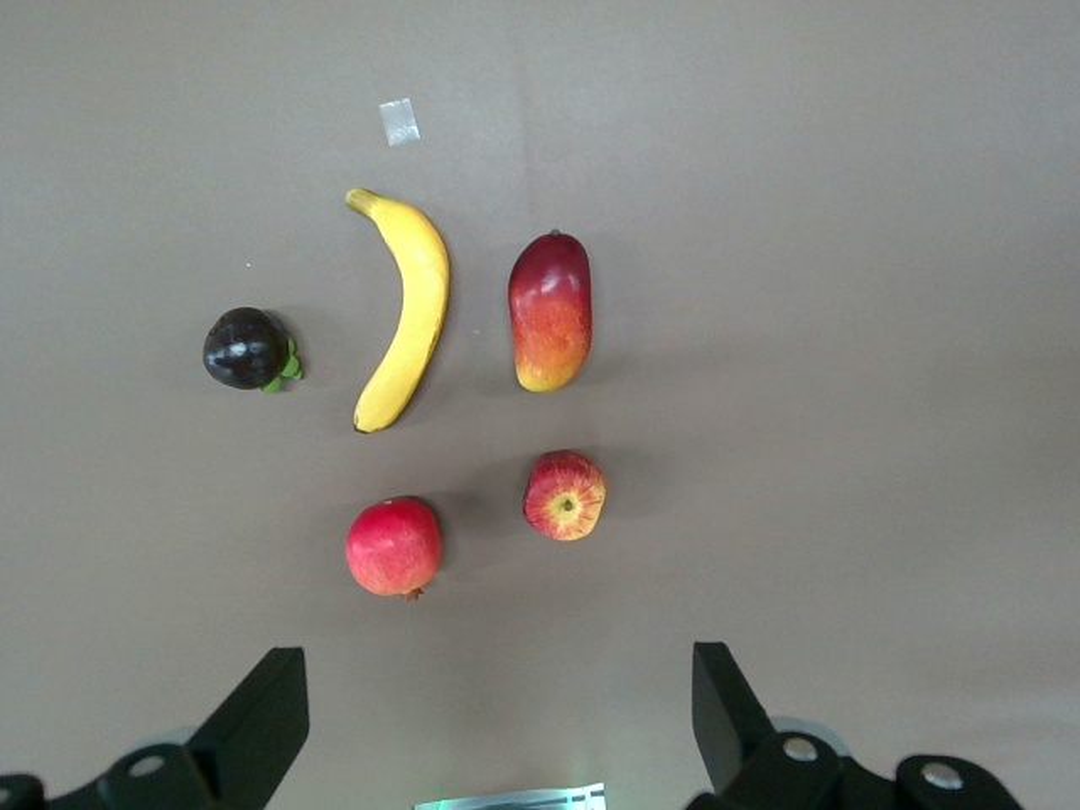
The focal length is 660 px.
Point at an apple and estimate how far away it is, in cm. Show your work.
Pixel: (566, 493)
Edges: (551, 536), (578, 455)
Span in pixels = sqrt((578 - 551)^2 + (536 - 455)^2) = 85 px
Physical span ≈ 6.9 cm
Depth = focal length * physical span / span in pixels = 660 * 6.9 / 85 = 53.6 cm
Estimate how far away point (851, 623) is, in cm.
62.9
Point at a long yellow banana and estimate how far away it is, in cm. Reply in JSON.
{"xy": [405, 313], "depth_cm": 50.0}
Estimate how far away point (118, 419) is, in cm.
54.6
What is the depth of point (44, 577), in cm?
58.4
